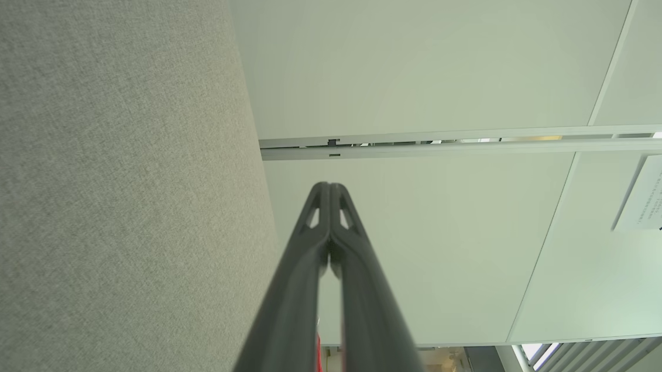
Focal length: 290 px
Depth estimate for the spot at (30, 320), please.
130 mm from the camera.
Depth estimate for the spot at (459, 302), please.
1035 mm from the camera.
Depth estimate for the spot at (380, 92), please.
672 mm from the camera.
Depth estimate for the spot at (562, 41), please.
627 mm from the camera.
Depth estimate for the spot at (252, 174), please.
428 mm from the camera.
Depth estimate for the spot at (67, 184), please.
146 mm from the camera.
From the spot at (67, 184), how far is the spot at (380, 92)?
Somewhere around 629 mm.
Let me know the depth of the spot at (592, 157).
Its depth is about 766 mm.
